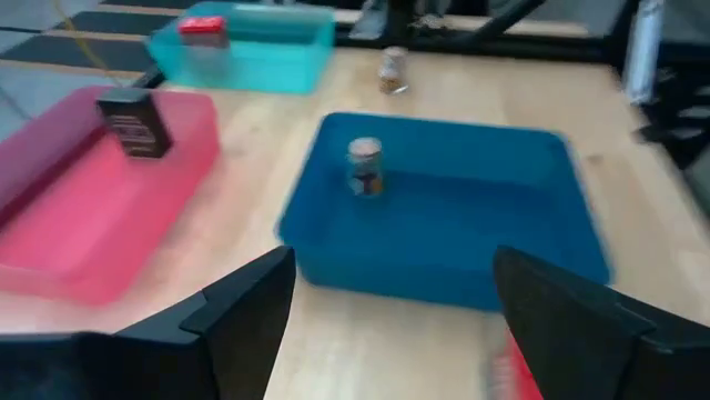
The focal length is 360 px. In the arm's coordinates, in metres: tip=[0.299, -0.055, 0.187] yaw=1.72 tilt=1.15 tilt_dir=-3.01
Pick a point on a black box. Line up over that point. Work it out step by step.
Black box: pixel (131, 117)
Where the gripper would land: below the picture
Error right in the picture ≈ -0.264 m
Error up in the picture ≈ 0.294 m
Picture right, in the arm's axes = (cos(yaw), sin(yaw)) = (cos(1.72), sin(1.72)) = (-0.149, 0.989)
Picture up, in the arm's axes = (-sin(yaw), cos(yaw)) = (-0.989, -0.149)
Move = error right · picture right + error up · picture up = -0.264 · (-0.149, 0.989) + 0.294 · (-0.989, -0.149) = (-0.251, -0.305) m
New position = tip + move = (0.299, -0.055) + (-0.251, -0.305) = (0.048, -0.360) m
Length of the move = √((-0.251)² + (-0.305)²) = 0.395 m
Lined up before the move (within 0.02 m)? 0.395 ≥ 0.02, so no
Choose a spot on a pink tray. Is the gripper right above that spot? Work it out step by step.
Pink tray: pixel (80, 239)
Where the gripper would land: below the picture
Error right in the picture ≈ -0.291 m
Error up in the picture ≈ 0.171 m
Picture right, in the arm's axes = (cos(yaw), sin(yaw)) = (cos(1.72), sin(1.72)) = (-0.149, 0.989)
Picture up, in the arm's axes = (-sin(yaw), cos(yaw)) = (-0.989, -0.149)
Move = error right · picture right + error up · picture up = -0.291 · (-0.149, 0.989) + 0.171 · (-0.989, -0.149) = (-0.126, -0.313) m
New position = tip + move = (0.299, -0.055) + (-0.126, -0.313) = (0.173, -0.368) m
Length of the move = √((-0.126)² + (-0.313)²) = 0.337 m
Lined up (within 0.02 m)? 0.337 ≥ 0.02, so no
